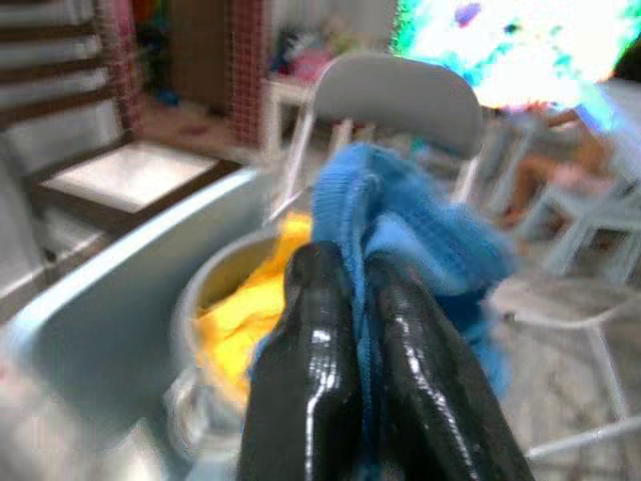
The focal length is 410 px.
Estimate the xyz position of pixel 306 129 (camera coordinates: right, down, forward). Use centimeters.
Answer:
(-4.1, -27.8, 102.6)

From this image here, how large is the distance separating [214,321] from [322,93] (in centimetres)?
75.0

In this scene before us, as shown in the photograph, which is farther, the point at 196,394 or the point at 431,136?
the point at 431,136

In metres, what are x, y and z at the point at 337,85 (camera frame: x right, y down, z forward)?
(0.035, -0.384, 1.010)

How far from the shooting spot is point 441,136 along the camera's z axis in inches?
38.16

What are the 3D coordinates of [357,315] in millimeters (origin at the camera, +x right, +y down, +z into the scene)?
(7, 15, 79)

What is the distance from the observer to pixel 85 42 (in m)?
1.095

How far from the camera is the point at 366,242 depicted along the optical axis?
3.79 inches

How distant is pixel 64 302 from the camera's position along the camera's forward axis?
35.8 cm

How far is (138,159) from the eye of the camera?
3.467 ft

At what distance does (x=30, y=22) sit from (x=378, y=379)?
1251 millimetres

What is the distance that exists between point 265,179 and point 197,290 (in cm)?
21.9

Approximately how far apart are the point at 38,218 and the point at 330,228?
44.85 inches

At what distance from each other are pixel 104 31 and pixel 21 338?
3.342 feet

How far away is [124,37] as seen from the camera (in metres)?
1.194

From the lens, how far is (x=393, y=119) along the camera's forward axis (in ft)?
3.250

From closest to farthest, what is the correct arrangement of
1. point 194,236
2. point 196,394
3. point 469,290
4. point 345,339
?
point 345,339, point 469,290, point 196,394, point 194,236

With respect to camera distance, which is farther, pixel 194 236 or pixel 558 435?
pixel 558 435

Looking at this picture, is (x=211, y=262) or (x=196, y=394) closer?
(x=196, y=394)

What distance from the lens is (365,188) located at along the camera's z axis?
0.319 feet

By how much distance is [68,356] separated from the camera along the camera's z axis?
365 millimetres

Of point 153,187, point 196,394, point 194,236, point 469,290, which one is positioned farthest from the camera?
point 153,187

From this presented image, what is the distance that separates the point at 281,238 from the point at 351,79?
0.597 metres
